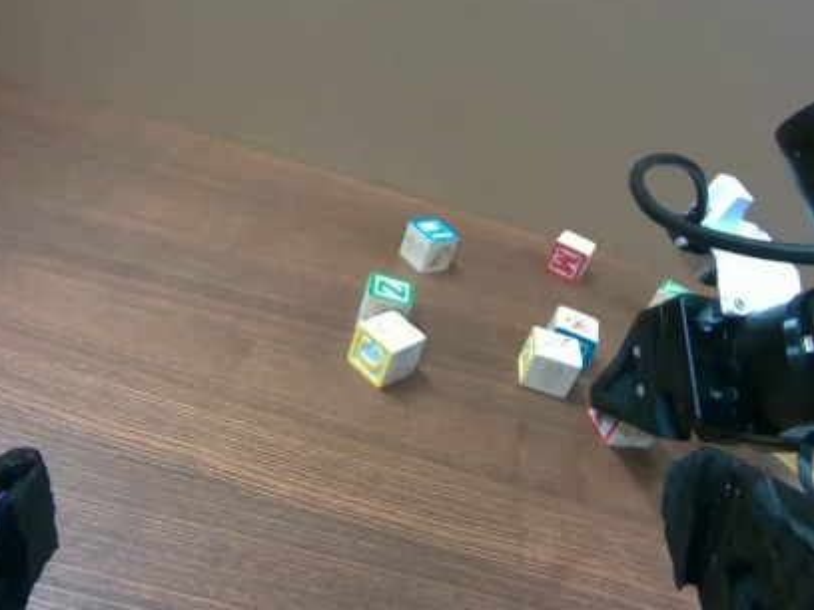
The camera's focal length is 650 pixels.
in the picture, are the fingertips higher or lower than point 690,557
Higher.
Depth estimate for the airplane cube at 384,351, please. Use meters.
0.368 metres.
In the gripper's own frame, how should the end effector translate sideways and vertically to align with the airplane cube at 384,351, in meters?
Right 0.008 metres, then down 0.140 metres.
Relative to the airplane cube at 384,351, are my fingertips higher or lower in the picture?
Lower.
